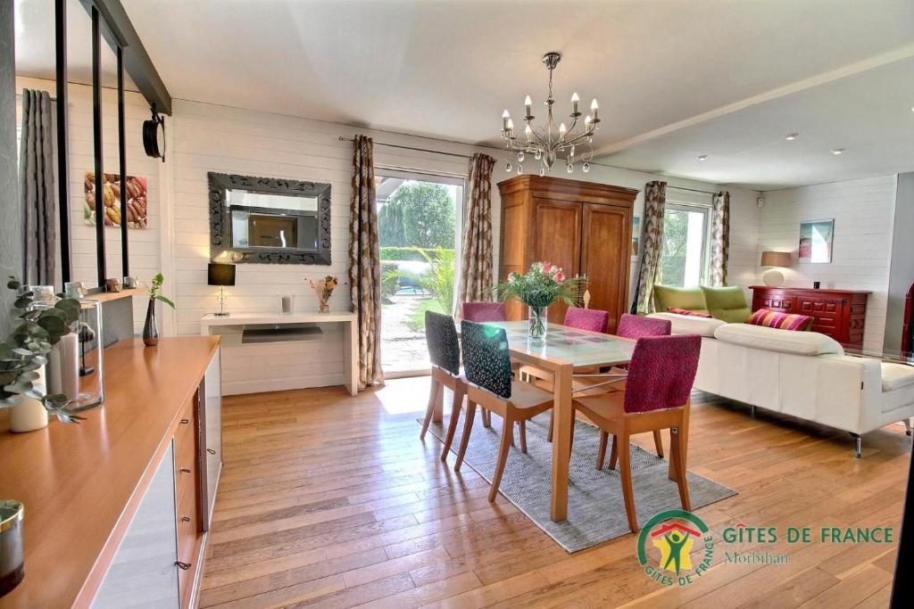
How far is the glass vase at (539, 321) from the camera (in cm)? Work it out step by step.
Endpoints: (538, 307), (538, 341)
True size ≈ 22.4 cm
Apparent size = 341 - 307 = 34 px
Focal length ≈ 440 px
Depth = focal length * true size / apparent size = 440 * 22.4 / 34 = 289.9 cm
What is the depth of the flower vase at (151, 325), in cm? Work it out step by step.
Endpoints: (151, 297), (151, 346)
True size ≈ 25.6 cm
Apparent size = 346 - 297 = 49 px
Depth = focal length * true size / apparent size = 440 * 25.6 / 49 = 229.9 cm
